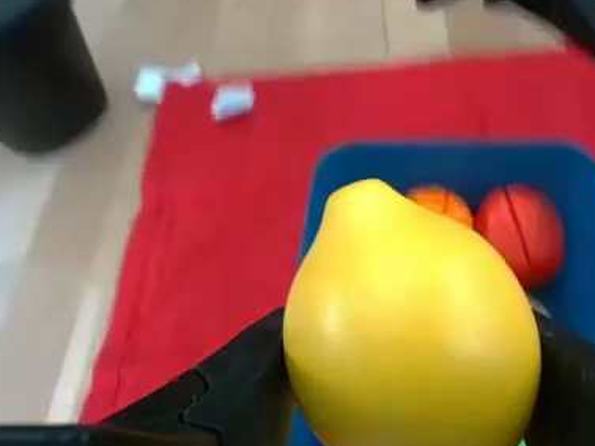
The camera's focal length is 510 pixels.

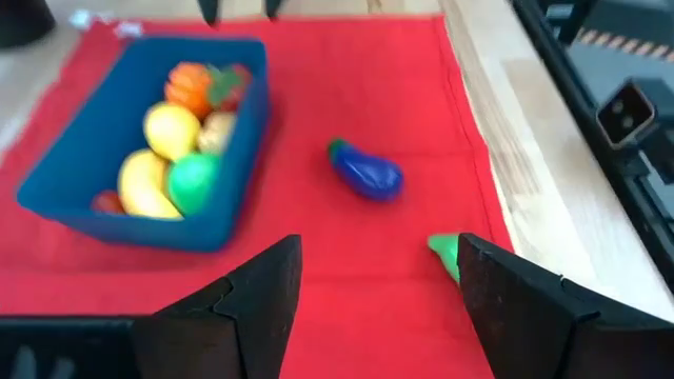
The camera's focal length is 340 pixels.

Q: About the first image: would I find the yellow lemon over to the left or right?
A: right
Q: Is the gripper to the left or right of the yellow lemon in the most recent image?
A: right
